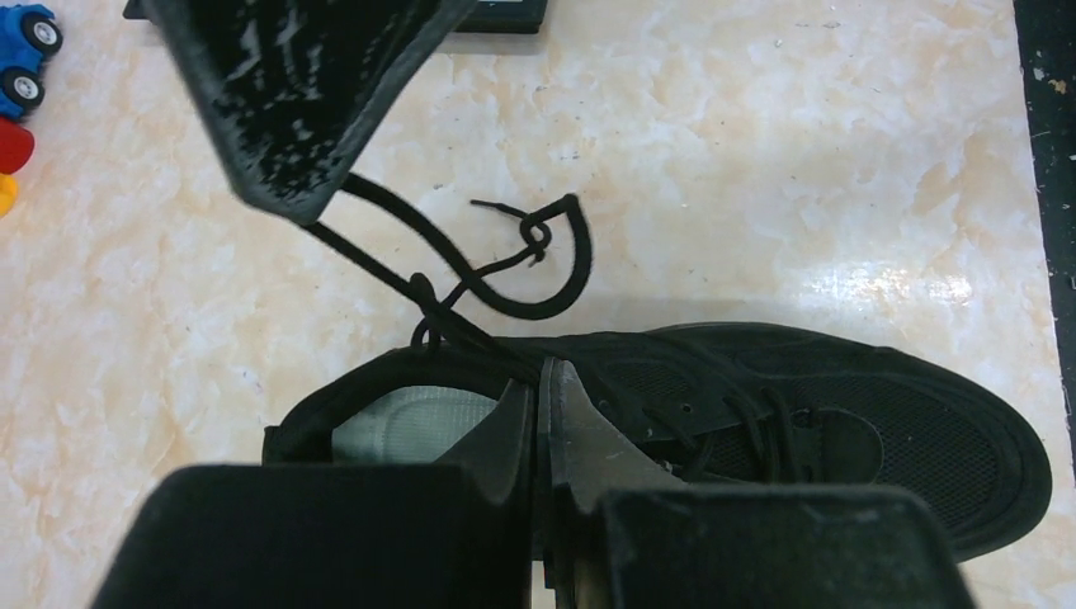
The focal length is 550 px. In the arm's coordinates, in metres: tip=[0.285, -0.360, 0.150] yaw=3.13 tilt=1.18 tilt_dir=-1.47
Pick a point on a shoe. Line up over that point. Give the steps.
Shoe: pixel (753, 402)
Spot straight below the gripper: (615, 419)
Gap right in the picture ≈ 0.057 m
Gap up in the picture ≈ -0.002 m
Picture right, in the arm's axes = (cos(yaw), sin(yaw)) = (cos(3.13), sin(3.13)) = (-1.000, 0.012)
Picture up, in the arm's axes = (-sin(yaw), cos(yaw)) = (-0.012, -1.000)
Move = gap right × picture right + gap up × picture up = 0.057 × (-1.000, 0.012) + (-0.002) × (-0.012, -1.000) = (-0.057, 0.003) m
Target = tip + move = (0.285, -0.360) + (-0.057, 0.003) = (0.228, -0.357) m
Length of the move = √((-0.057)² + 0.003²) = 0.057 m
Lined up before the move (within 0.02 m)? 0.057 ≥ 0.02, so no
